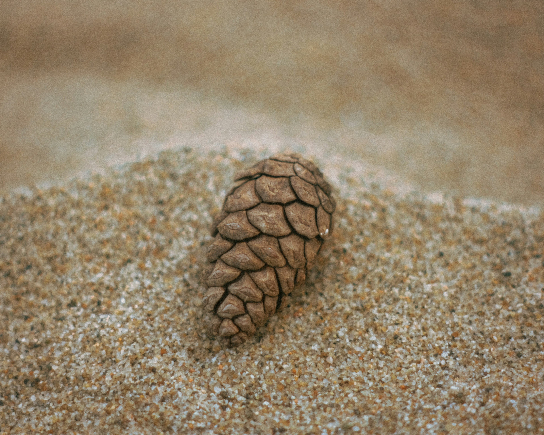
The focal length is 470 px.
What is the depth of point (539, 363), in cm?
9.6
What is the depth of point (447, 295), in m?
0.108
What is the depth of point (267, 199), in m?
0.096
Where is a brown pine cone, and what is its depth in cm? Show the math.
Location: (264, 243)
Edges: (222, 336), (302, 158)
Size in the image = √((302 − 222)² + (336 − 158)²) = 195 px
Physical size ≈ 4.0 cm
Distance from the camera = focal length × physical size / size in the image = 470 × 4.0 / 195 = 9.6 cm
